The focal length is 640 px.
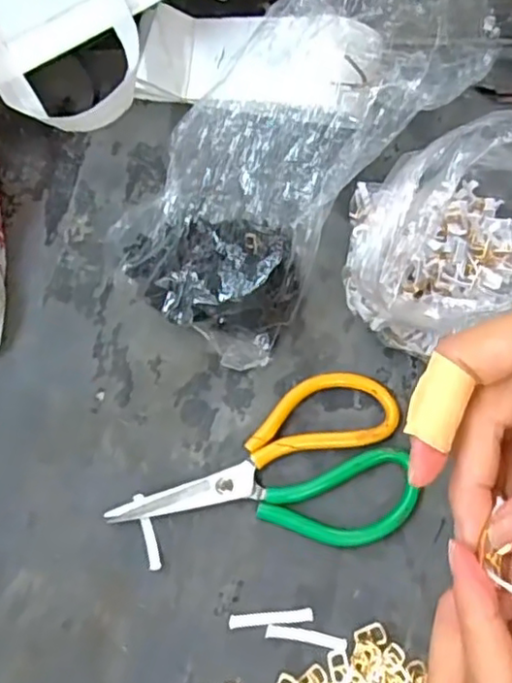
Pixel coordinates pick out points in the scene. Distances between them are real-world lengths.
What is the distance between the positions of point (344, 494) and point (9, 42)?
1.378 feet

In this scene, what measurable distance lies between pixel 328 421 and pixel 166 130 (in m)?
0.27

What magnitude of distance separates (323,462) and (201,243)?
0.541 ft

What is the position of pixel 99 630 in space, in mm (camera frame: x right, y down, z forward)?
(-93, 173, 413)

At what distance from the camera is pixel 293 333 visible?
0.45 m

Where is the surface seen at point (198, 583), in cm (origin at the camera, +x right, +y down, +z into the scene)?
(-3.4, 14.8, 41.5)

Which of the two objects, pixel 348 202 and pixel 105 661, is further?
pixel 348 202

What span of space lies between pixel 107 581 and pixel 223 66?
386 millimetres

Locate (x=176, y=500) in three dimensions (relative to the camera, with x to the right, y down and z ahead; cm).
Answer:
(-5.0, 10.0, 42.8)

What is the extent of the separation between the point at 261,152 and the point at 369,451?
0.21m

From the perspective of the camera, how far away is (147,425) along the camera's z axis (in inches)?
17.75

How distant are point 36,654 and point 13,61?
0.42 metres

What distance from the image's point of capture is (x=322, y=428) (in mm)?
435

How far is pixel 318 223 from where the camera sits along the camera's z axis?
1.403 ft

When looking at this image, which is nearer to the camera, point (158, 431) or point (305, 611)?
point (305, 611)

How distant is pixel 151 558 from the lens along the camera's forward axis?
415 millimetres

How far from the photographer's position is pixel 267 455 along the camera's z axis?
1.395 feet

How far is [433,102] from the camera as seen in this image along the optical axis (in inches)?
16.46

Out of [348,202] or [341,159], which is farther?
[348,202]

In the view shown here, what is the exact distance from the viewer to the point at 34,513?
1.461ft

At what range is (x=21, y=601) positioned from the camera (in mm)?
425
